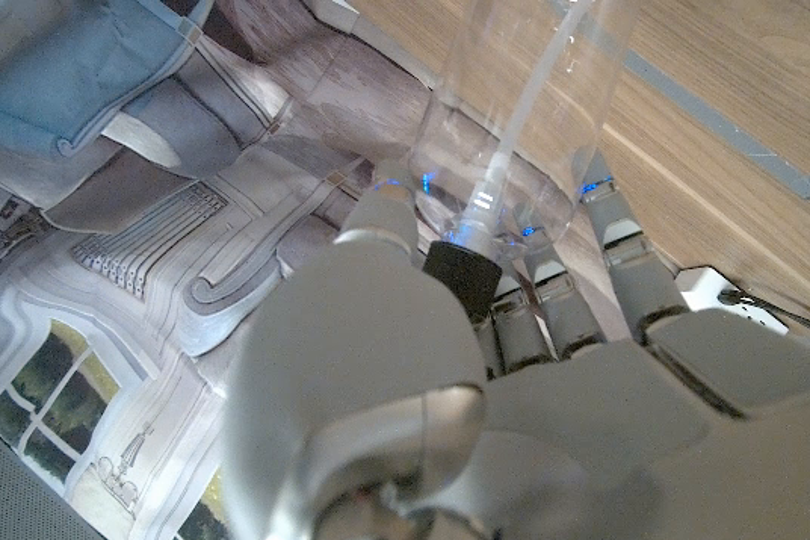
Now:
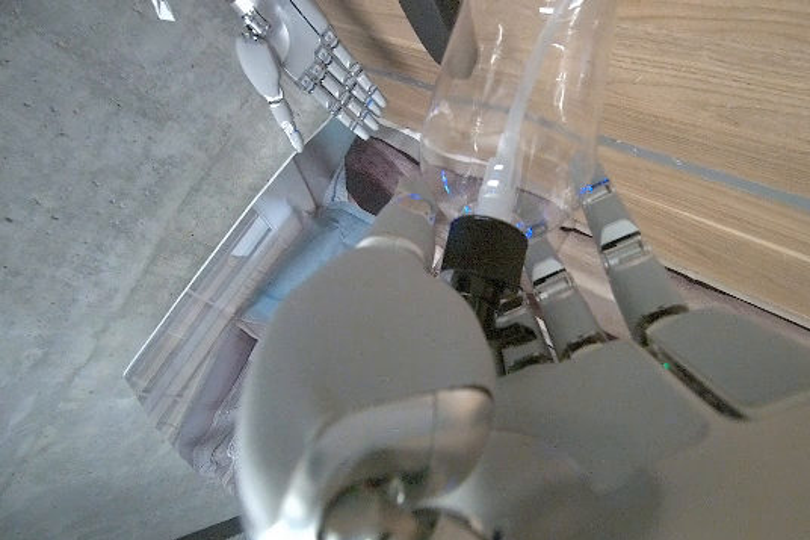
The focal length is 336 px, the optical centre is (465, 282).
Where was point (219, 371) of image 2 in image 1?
out of view
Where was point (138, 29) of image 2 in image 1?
out of view
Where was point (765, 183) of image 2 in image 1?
[642, 53]
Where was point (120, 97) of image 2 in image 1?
out of view
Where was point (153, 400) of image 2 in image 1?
out of view
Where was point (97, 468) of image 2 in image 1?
out of view
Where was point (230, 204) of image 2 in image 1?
out of view
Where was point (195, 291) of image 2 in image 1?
out of view
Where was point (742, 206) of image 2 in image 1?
[616, 89]
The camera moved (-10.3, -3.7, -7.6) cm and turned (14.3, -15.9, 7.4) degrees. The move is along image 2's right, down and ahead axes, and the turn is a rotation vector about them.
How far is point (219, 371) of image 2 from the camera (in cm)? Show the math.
Same point in image 1: out of view, so can't triangulate
Estimated depth ≈ 82.4 cm
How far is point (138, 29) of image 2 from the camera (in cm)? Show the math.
Same point in image 1: out of view, so can't triangulate
Estimated depth ≈ 66.4 cm
